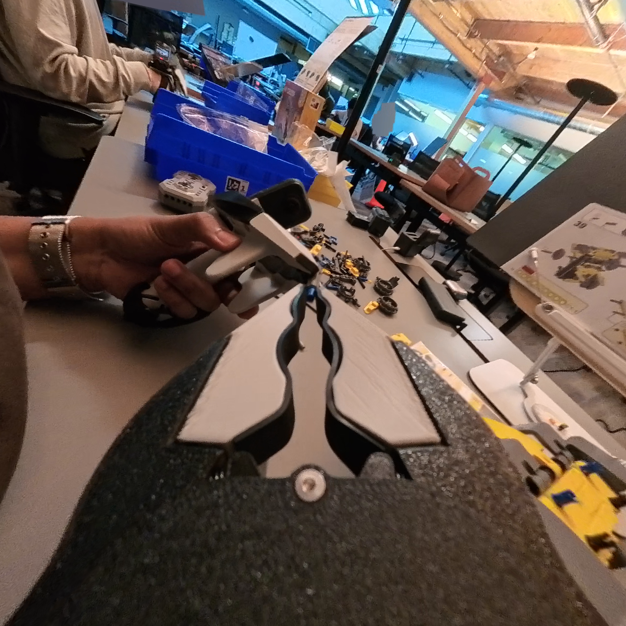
Please tell me the depth of the stand @ (497, 383) as seen from the camera. Measure in mm.
Answer: 420 millimetres
At what distance from the camera does the grey table @ (99, 358) appear? Measure in mm.
Answer: 209 millimetres
Q: distance between the stand @ (497, 383) and point (546, 523)? Measure in mm.
Answer: 375 millimetres
Between the grey hub @ (185, 191) and point (406, 401), what's closest to the camera?
Answer: point (406, 401)
Which one is farther, camera-wise: point (309, 22) or point (285, 375)?
Answer: point (309, 22)
Could you tell me how far apart point (613, 383) and the grey hub @ (185, 191) really are? Measure in mm.
Answer: 577 millimetres
I'd like the distance from the camera to point (546, 523). Measure in mm.
Answer: 105 millimetres
